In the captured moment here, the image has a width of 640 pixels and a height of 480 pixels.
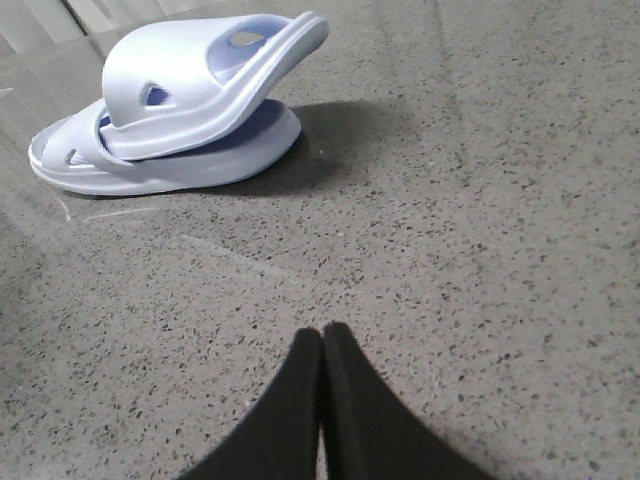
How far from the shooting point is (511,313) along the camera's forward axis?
7.22 inches

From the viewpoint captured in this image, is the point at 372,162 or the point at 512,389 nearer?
the point at 512,389

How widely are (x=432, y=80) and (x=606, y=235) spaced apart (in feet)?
0.57

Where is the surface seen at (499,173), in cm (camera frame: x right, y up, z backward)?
(8.6, 2.8, -24.0)

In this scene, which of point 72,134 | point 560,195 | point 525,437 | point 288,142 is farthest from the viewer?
point 72,134

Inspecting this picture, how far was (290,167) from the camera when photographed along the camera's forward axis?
12.44 inches

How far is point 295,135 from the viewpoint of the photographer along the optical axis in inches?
12.68

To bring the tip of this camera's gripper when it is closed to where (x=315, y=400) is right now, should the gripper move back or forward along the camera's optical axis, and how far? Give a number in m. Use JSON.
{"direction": "back", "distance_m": 0.034}

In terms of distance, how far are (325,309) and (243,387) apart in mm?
47

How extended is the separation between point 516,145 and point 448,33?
161 mm

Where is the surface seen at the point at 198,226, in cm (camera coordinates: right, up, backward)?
(-7.8, 0.2, -30.4)

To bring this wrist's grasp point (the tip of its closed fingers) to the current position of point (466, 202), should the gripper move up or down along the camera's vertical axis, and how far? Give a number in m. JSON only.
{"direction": "up", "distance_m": 0.045}

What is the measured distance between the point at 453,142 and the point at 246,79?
11.7 centimetres

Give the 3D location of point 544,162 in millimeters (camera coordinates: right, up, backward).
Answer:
(105, 32, -235)

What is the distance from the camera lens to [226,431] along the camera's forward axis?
191 millimetres

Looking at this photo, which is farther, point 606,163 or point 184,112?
point 184,112

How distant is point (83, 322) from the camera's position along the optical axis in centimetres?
27.5

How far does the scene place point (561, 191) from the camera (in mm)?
218

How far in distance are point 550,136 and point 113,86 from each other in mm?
240

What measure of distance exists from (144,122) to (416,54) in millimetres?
203

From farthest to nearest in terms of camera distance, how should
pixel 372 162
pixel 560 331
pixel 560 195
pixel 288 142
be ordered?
pixel 288 142
pixel 372 162
pixel 560 195
pixel 560 331

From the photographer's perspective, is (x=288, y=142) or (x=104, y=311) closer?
(x=104, y=311)

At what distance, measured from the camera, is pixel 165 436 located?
199mm

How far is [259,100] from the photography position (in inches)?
9.59

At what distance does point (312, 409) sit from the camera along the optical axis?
0.260 feet

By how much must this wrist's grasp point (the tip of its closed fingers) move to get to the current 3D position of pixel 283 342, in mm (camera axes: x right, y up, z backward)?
(-18, -17, -95)

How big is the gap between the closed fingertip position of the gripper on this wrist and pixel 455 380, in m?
0.07
